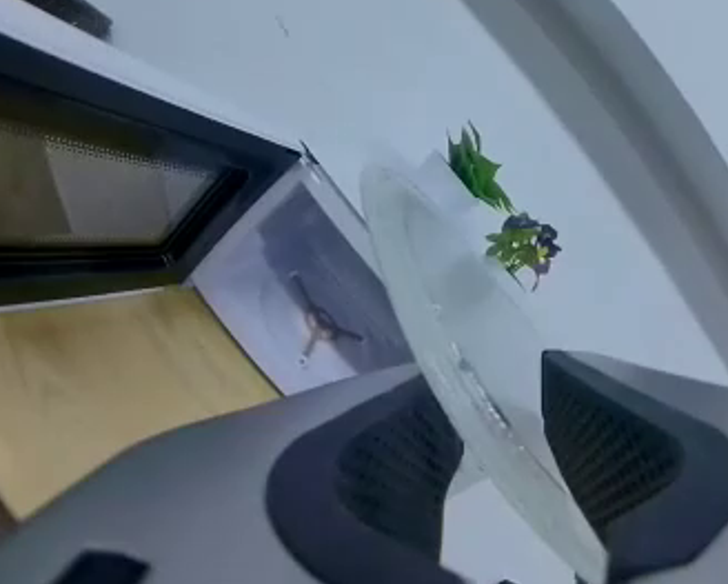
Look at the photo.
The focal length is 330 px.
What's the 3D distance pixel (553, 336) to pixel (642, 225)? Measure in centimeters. 30.6 cm
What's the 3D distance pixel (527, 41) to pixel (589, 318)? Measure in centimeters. 60.4 cm
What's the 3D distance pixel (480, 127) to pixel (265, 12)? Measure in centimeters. 57.3 cm
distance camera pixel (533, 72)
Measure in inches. 19.3 in
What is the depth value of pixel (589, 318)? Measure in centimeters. 60.8 cm
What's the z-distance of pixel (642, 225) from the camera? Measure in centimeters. 50.9 cm
